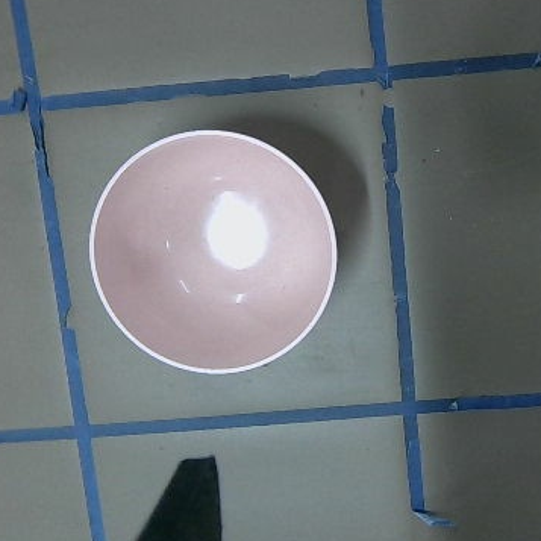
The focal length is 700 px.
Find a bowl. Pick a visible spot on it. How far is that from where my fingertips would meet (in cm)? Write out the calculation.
Where the fingertips would meet: at (428, 474), depth ~ 16.0 cm
Bowl: at (212, 235), depth ~ 48.4 cm
Ahead = object depth - fingertip depth = 48.4 - 16.0 = 32.4 cm
Right of the fingertips ~ -12.3 cm
Down from the fingertips ~ -4.8 cm
Straight-line distance = sqrt(ahead**2 + right**2 + down**2) = sqrt(32.4**2 + (-12.3)**2 + (-4.8)**2) = 35.0 cm
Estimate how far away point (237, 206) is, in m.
0.481
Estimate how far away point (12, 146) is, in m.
0.484
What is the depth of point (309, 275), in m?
0.458
